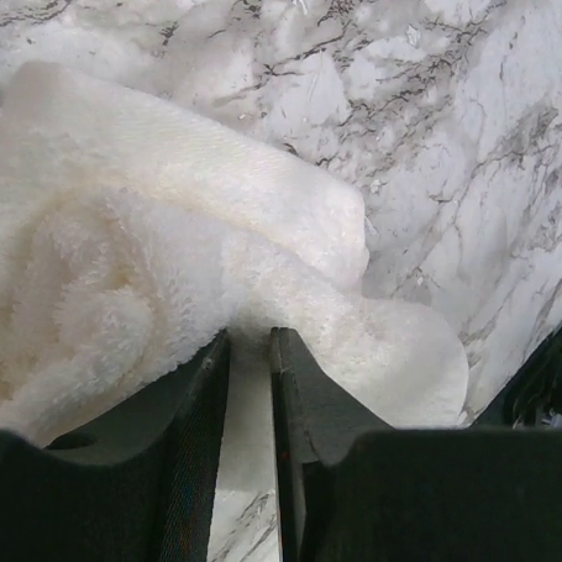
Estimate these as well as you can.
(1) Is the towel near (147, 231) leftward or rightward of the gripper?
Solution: Left.
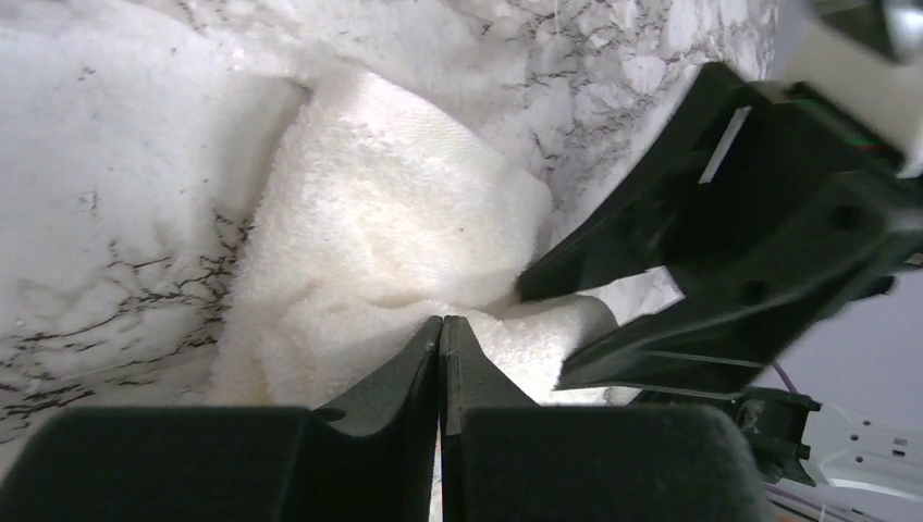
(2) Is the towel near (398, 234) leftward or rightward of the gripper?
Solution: Left.
